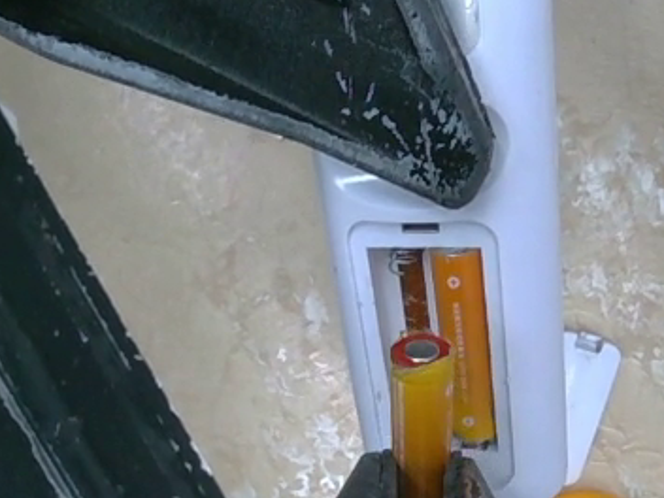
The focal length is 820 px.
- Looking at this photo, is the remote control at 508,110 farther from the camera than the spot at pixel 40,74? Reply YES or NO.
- NO
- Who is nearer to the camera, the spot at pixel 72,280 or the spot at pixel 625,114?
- The spot at pixel 625,114 is in front.
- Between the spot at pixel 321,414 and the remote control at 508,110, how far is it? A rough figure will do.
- Approximately 22 cm.
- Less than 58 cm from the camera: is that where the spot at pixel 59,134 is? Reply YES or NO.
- YES
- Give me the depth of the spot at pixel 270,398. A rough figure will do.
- I'd estimate 33 cm.
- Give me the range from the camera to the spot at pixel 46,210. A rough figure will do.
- 35 cm.
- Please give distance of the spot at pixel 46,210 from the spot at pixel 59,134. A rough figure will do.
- The distance is about 3 cm.
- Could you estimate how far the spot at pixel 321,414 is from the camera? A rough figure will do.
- It's 33 cm away.
